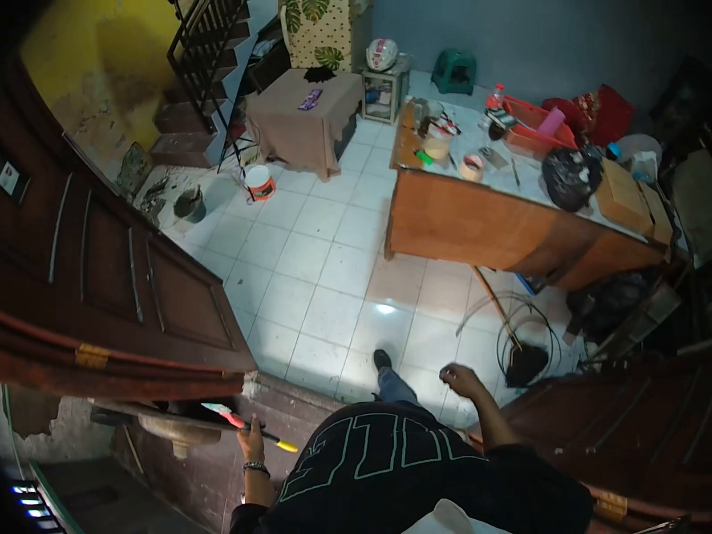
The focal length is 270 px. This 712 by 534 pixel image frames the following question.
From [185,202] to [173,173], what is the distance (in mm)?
647

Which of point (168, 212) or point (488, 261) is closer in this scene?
point (488, 261)

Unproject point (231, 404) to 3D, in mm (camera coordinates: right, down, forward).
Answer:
(-644, 696, 1162)

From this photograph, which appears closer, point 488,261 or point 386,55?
point 488,261

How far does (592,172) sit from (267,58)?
328.3 centimetres

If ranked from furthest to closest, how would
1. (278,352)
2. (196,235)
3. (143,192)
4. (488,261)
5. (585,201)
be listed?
(143,192) > (196,235) > (278,352) > (488,261) > (585,201)

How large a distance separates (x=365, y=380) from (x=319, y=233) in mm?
970

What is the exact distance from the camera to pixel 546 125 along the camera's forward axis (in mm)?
861

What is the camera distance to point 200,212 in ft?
6.284

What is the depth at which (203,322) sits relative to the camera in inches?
40.46

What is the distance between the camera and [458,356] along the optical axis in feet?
4.673

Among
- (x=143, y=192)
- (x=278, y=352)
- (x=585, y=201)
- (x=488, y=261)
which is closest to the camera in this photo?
(x=585, y=201)

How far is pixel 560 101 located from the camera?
5.152ft

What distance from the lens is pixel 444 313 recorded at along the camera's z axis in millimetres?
1546

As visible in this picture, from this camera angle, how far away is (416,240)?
4.058ft

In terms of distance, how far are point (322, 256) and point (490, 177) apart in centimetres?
115.0

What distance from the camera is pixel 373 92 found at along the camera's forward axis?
2039mm

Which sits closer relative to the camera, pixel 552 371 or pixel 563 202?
pixel 563 202

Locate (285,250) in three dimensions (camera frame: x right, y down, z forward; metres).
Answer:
(-0.482, -0.113, 1.816)

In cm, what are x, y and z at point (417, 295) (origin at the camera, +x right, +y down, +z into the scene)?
(36.9, 16.8, 161.0)

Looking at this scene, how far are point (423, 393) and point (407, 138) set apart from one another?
1266mm

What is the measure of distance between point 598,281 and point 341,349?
67.81 inches

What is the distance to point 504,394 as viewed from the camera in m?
1.319
